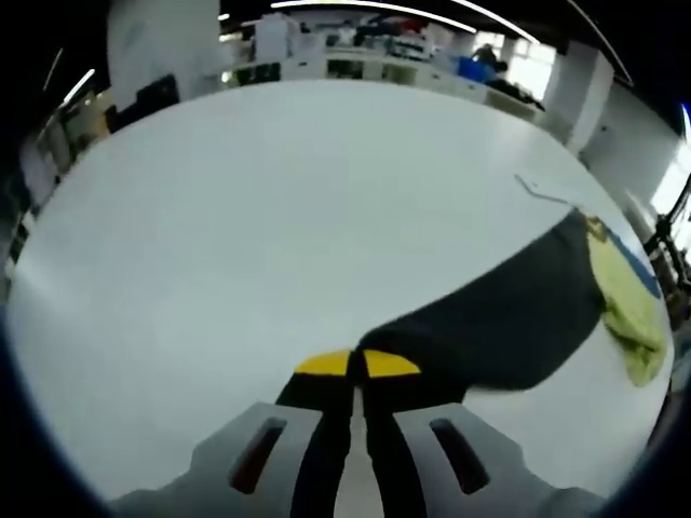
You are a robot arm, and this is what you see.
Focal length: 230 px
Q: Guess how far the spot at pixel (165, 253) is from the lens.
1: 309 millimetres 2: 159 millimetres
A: 2: 159 millimetres
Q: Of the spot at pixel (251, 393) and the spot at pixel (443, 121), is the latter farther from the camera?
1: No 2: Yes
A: 2: Yes
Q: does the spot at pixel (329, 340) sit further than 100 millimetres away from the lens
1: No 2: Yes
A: 2: Yes
